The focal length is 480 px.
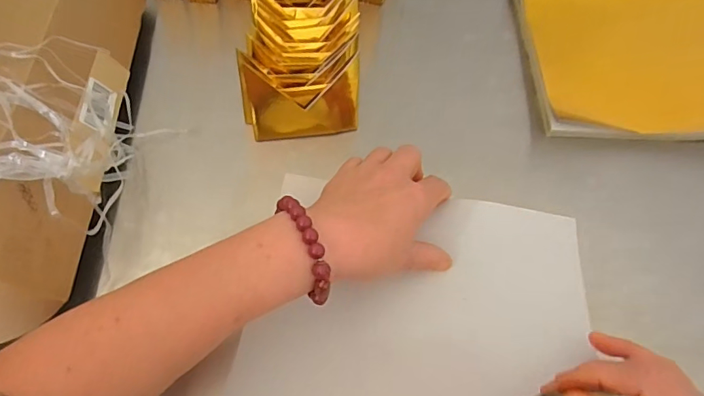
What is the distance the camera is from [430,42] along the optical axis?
21.00 inches

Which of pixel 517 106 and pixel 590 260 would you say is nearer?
pixel 590 260

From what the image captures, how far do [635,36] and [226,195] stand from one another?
448 millimetres

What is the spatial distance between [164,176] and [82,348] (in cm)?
20.6

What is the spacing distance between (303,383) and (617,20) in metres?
0.483

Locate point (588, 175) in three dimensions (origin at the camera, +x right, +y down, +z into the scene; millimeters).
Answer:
(203, -20, 455)

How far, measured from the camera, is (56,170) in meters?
0.312

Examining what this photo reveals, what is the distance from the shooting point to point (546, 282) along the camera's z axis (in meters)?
0.393

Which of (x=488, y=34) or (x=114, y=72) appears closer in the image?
(x=114, y=72)

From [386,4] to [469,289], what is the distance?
1.129 feet

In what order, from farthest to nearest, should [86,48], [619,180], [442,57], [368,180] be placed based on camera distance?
[442,57] > [619,180] > [86,48] > [368,180]

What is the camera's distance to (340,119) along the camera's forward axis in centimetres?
45.4

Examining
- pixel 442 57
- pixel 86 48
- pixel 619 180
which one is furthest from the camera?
pixel 442 57

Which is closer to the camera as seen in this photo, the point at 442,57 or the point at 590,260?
the point at 590,260

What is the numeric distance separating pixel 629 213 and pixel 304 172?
0.909ft

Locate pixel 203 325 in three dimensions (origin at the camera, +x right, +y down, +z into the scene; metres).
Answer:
(-0.088, 0.074, 0.270)

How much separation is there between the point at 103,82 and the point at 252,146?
0.146 m

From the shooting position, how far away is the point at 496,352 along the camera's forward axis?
34.9 cm

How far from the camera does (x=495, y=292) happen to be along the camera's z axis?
384 mm

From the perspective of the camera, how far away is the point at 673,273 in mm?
424

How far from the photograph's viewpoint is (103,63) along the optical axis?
417 mm

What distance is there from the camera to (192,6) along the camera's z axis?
1.752 feet

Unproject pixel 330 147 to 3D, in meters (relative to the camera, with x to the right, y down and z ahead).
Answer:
(-0.023, -0.047, 0.448)
